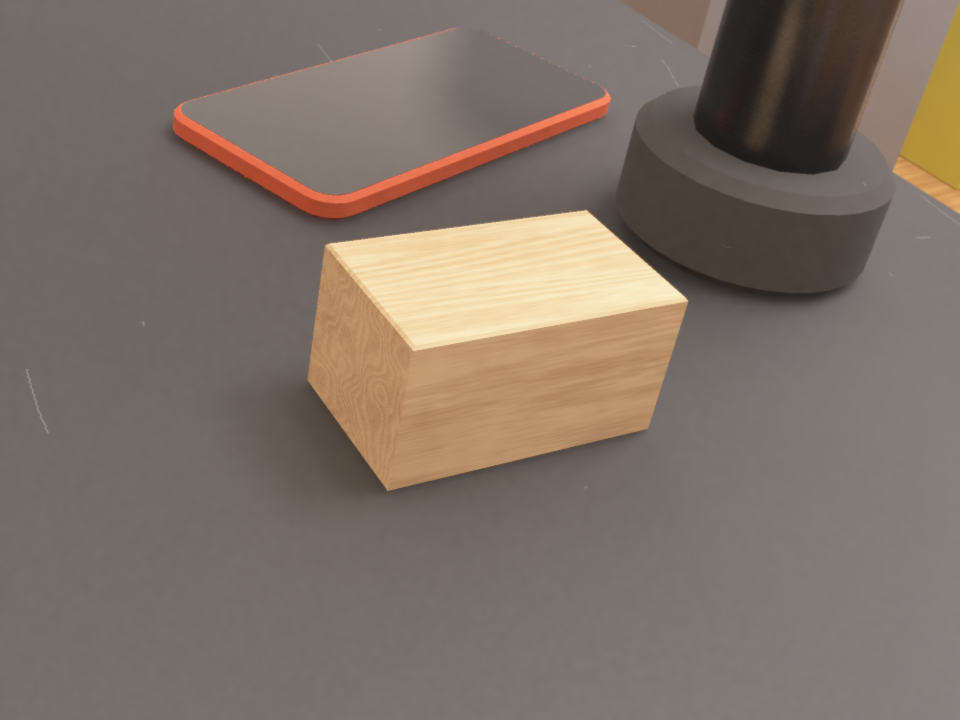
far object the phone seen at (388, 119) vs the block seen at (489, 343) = phone
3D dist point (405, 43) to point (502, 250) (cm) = 20.6
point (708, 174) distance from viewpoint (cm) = 39.0
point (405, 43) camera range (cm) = 49.9
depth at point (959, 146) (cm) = 203.7
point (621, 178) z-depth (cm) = 42.8
